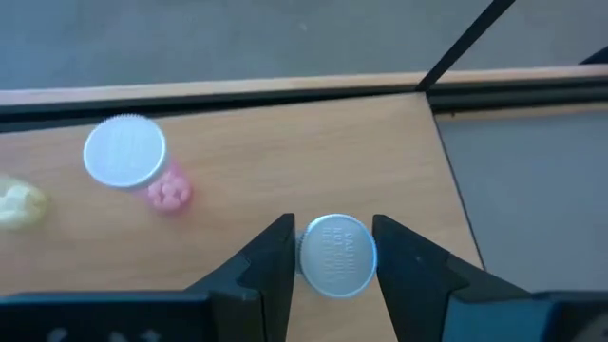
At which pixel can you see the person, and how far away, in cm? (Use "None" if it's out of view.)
None
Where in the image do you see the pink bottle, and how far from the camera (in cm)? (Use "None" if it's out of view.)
(134, 161), 10.3 centimetres
